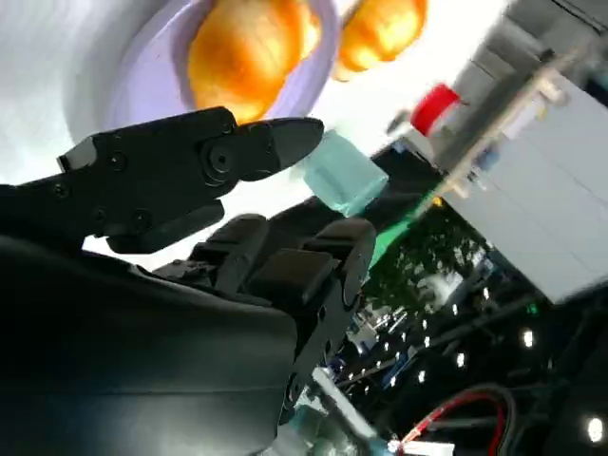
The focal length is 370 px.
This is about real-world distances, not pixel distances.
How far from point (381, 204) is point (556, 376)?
11.477 ft

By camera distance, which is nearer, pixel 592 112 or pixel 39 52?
pixel 39 52

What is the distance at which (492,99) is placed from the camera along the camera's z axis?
6.364 ft

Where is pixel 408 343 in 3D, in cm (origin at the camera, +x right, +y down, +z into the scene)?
(140.9, 151.6, 502.5)

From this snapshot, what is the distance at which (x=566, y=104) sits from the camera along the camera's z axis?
5.850 feet

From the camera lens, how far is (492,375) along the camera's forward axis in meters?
4.53

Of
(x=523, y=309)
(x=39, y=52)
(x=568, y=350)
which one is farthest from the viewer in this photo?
(x=523, y=309)

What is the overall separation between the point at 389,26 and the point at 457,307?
16.136 feet

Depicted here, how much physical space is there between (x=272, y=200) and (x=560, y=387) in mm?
3984

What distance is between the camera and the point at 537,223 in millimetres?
2162

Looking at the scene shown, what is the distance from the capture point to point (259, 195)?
492 mm

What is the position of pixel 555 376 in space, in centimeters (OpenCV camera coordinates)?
(232.4, 135.0, 341.8)

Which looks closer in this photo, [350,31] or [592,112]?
[350,31]

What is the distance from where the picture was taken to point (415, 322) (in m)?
4.95

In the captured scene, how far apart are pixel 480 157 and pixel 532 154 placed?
0.26 m

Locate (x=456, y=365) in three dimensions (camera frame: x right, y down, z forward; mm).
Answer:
(1931, 1706, 4713)

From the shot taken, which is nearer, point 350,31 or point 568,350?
point 350,31

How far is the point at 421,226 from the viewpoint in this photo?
3.96m

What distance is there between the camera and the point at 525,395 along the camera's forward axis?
12.011 ft

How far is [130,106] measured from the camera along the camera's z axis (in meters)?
0.22

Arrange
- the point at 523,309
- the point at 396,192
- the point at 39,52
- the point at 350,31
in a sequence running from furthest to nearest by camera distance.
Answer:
the point at 523,309 > the point at 396,192 > the point at 350,31 > the point at 39,52

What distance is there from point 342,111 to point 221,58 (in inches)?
11.14

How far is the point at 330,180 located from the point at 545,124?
191.3 centimetres
